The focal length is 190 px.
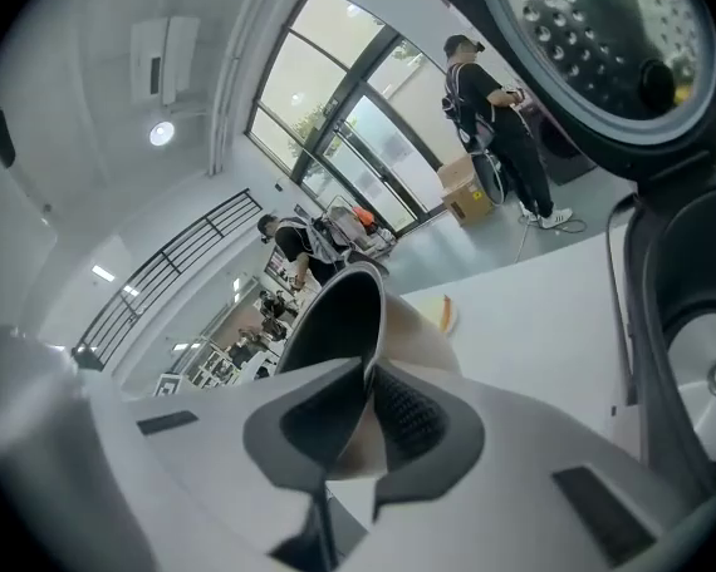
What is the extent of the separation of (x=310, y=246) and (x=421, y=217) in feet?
8.380

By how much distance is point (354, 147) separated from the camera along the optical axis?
2840 mm

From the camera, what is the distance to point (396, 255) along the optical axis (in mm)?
3428

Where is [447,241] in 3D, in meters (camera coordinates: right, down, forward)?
(1.191, -0.582, 2.305)

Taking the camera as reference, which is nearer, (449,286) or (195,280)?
(449,286)

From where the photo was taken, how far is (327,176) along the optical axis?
3535 mm

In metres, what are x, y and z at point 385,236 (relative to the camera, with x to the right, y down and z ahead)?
(0.541, -1.000, 3.702)

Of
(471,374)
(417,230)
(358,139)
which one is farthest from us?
(417,230)

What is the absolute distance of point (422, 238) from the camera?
298.7 centimetres

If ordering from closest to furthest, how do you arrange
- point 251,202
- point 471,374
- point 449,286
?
point 471,374 < point 449,286 < point 251,202

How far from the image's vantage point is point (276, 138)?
10.844 ft

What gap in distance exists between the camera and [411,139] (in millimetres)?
2355

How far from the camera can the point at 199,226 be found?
3.655 metres

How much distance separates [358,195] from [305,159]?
137.2 cm

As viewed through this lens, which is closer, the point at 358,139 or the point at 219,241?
the point at 358,139

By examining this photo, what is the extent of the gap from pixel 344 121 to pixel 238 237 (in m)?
3.359

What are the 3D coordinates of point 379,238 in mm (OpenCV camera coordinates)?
(444, -959, 3753)

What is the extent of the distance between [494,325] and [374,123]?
336.7 centimetres

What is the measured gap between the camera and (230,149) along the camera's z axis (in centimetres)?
365.2

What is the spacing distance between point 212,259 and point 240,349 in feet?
6.636

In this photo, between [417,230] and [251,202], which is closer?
[417,230]

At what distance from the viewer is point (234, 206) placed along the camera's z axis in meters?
4.229

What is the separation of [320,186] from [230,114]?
2.700 m
